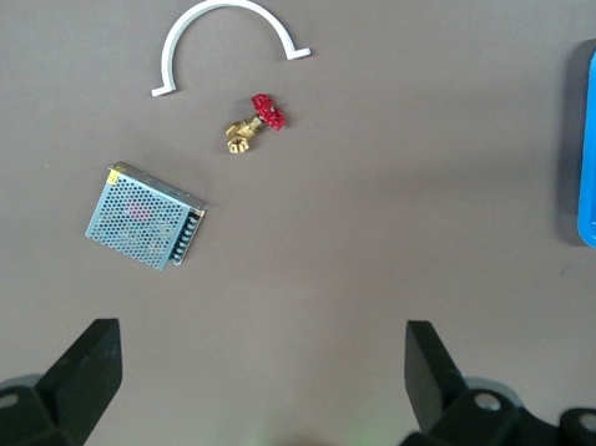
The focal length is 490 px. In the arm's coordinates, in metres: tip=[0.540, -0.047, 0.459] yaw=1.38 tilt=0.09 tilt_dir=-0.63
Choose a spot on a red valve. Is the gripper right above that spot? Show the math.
Red valve: pixel (271, 115)
Spot straight below the gripper: (299, 150)
Error right in the image ~ -0.032 m
Error up in the image ~ 0.050 m
Image right, in the arm's axes = (cos(yaw), sin(yaw)) = (cos(1.38), sin(1.38)) = (0.190, 0.982)
Image up, in the arm's axes = (-sin(yaw), cos(yaw)) = (-0.982, 0.190)
Move = error right * image right + error up * image up = -0.032 * (0.190, 0.982) + 0.050 * (-0.982, 0.190) = (-0.055, -0.022) m
New position = tip + move = (0.540, -0.047) + (-0.055, -0.022) = (0.485, -0.069) m
Distance to move = sqrt((-0.055)**2 + (-0.022)**2) = 0.059 m
Lined up (within 0.02 m)? 0.059 >= 0.02, so no
